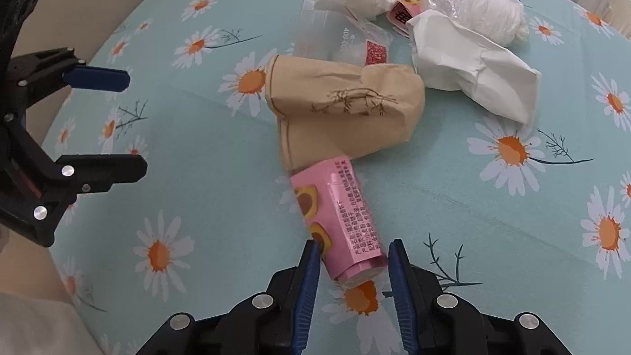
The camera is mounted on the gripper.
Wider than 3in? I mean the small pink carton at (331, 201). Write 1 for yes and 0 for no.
0
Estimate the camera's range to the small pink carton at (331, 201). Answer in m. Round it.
0.13m
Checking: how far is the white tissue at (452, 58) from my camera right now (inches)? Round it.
6in
